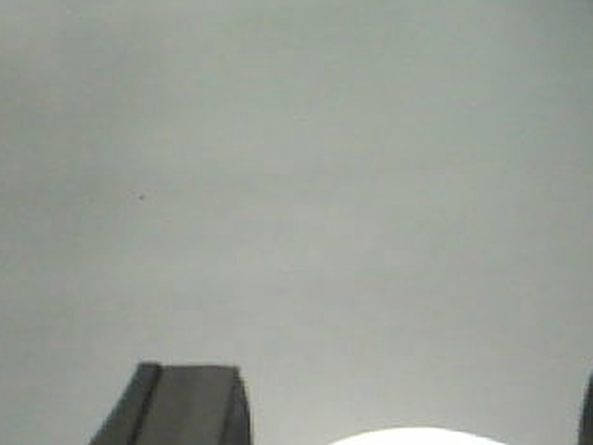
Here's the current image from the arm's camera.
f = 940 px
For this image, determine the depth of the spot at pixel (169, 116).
Maybe 194.6 cm.

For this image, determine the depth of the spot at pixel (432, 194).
Maybe 169.2 cm.

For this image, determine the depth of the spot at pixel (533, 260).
Maybe 154.6 cm.

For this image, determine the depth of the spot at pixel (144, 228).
Maybe 171.1 cm.

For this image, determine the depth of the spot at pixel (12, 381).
Maybe 149.9 cm.

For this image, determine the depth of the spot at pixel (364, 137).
Maybe 182.9 cm.

